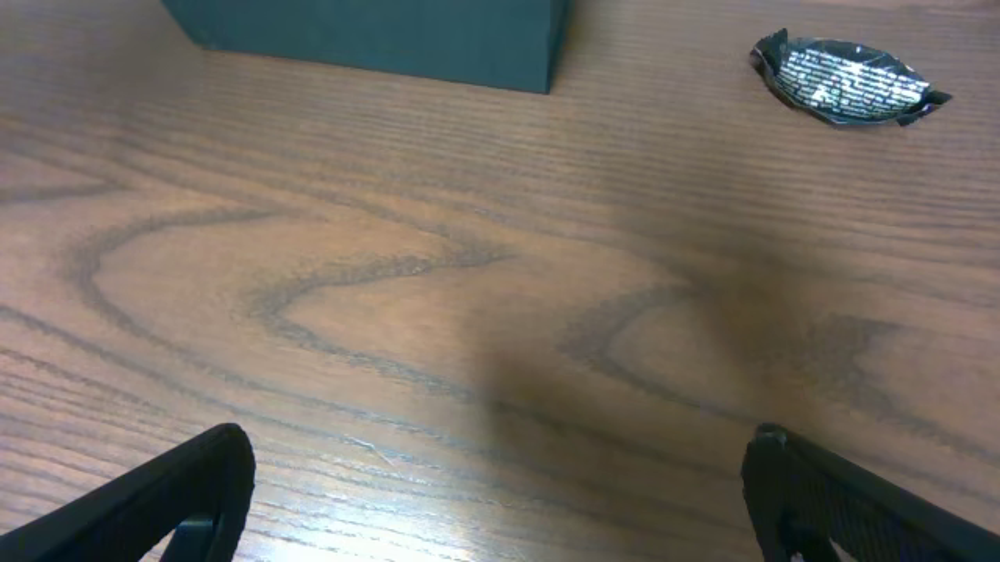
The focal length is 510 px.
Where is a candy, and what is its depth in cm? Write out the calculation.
Pixel: (846, 78)
Edge pixels: (841, 124), (857, 42)
Apparent size = sqrt((857 - 841)^2 + (124 - 42)^2) = 84 px
Real size ≈ 3.6 cm
Depth = focal length * real size / apparent size = 510 * 3.6 / 84 = 21.9 cm
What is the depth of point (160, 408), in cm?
20.6
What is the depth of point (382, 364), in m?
0.208
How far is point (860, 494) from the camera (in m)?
0.067
